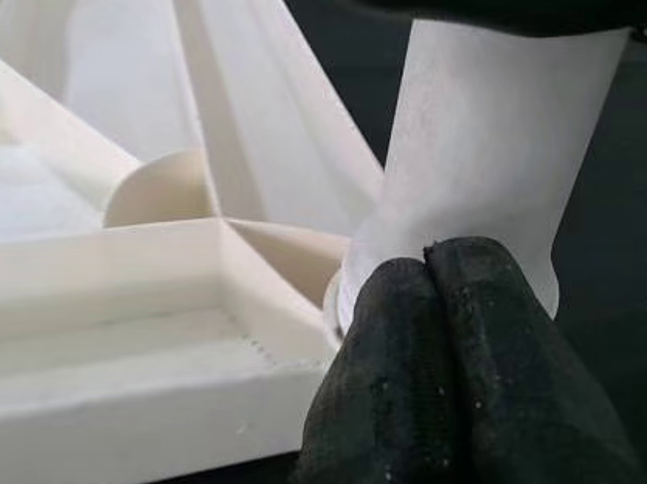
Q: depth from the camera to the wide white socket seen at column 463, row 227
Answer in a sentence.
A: The distance between the lens and the wide white socket seen at column 463, row 227 is 10.2 centimetres.
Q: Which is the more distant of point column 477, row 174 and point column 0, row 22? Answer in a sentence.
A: In this photo, of point column 477, row 174 and point column 0, row 22, the more distant one is point column 0, row 22.
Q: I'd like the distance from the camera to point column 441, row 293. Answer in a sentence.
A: Seen from the camera, point column 441, row 293 lies at a depth of 8.0 centimetres.
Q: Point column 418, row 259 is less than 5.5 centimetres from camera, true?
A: No
